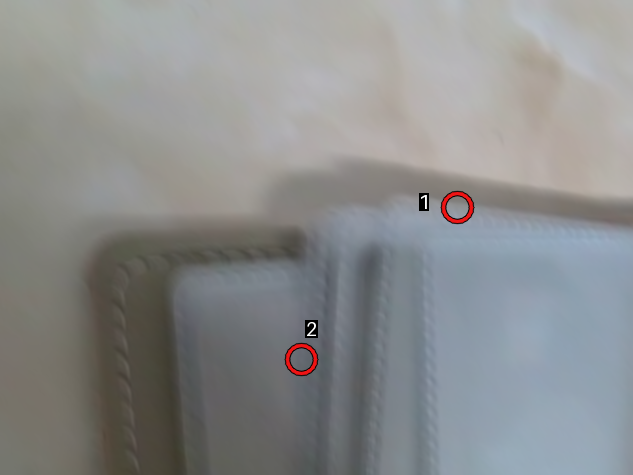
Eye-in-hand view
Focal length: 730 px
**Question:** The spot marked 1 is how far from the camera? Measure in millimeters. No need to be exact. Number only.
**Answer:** 111

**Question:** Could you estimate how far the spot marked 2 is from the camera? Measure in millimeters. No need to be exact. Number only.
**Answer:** 93

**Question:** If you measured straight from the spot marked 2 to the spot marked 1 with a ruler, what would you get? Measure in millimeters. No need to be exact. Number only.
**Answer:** 36

